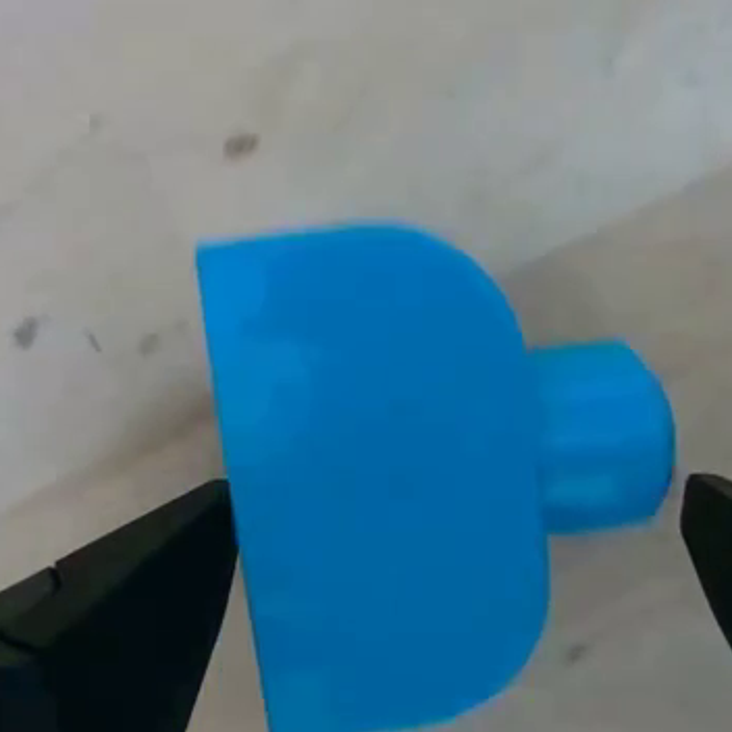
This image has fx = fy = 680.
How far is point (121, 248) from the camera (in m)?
0.10
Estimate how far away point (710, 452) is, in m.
0.12
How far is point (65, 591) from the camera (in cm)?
6.9
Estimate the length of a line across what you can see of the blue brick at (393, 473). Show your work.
Physical size ≈ 5.7 cm
Endpoints: (232, 497), (672, 434)
Size in pixels = √((672 - 232)² + (497 - 434)²) = 444 px
